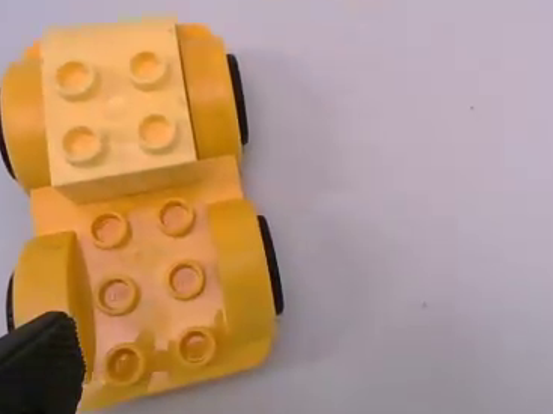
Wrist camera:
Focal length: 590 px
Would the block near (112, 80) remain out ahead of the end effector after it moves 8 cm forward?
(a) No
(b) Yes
a
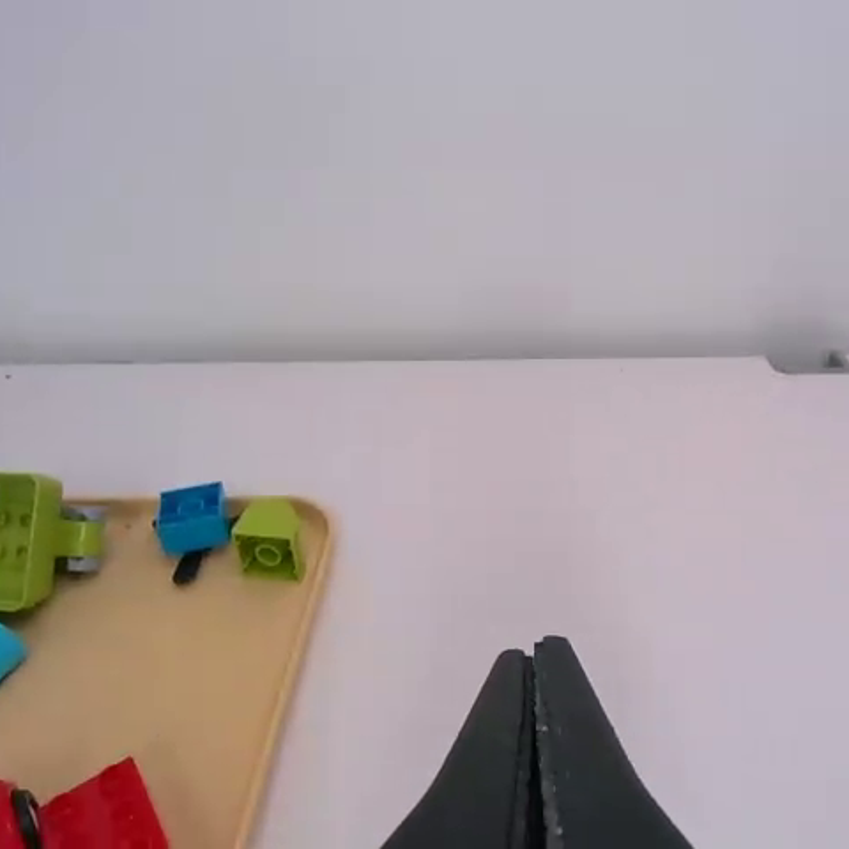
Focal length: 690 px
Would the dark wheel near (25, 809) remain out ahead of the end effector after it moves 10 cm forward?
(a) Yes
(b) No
b
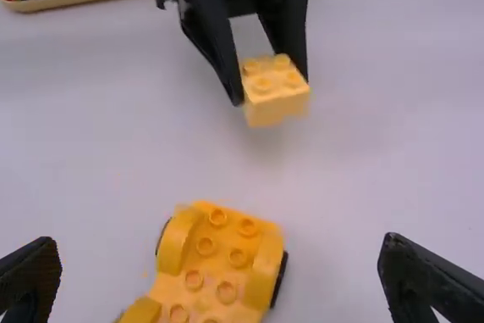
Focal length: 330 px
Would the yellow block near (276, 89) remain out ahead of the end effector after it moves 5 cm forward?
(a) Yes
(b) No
a
